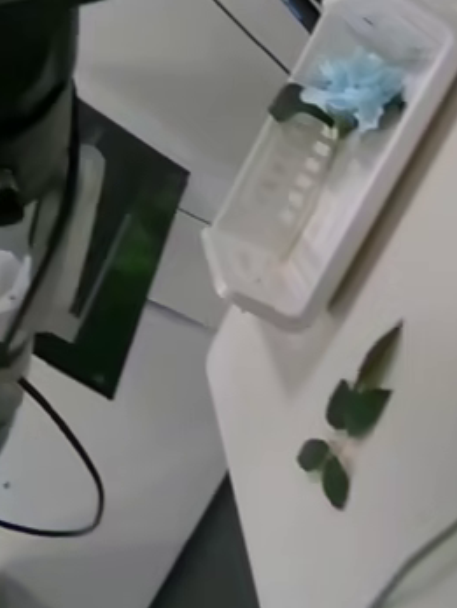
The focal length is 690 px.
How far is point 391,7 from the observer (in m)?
0.67

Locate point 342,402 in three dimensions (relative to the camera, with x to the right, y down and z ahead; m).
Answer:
(0.101, 0.085, 0.624)

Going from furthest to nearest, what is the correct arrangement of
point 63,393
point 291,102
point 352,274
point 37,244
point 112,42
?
point 63,393 > point 112,42 > point 291,102 > point 352,274 > point 37,244

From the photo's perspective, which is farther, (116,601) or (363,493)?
(116,601)

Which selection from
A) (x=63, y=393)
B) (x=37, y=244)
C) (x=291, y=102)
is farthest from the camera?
(x=63, y=393)

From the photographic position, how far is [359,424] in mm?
581

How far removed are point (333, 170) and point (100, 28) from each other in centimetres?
159.3

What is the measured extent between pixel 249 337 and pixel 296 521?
0.37 meters

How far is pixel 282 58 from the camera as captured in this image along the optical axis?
2260mm

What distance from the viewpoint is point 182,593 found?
2916mm

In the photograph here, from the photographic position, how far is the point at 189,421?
9.099 feet

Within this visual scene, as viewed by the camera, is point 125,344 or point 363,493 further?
point 125,344

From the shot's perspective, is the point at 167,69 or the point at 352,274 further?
the point at 167,69

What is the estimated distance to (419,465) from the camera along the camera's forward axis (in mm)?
492

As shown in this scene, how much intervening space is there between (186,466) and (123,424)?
1.029 feet

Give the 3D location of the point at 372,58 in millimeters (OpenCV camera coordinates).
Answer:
(169, -288, 778)

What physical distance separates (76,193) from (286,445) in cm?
44.7

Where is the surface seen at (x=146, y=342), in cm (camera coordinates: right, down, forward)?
(-30.7, 13.7, 262.7)

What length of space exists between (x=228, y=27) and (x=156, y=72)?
0.29m

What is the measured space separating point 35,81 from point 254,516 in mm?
569

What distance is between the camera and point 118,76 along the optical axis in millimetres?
2250

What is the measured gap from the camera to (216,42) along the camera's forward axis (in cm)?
222.8

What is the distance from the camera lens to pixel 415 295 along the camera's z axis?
588 mm
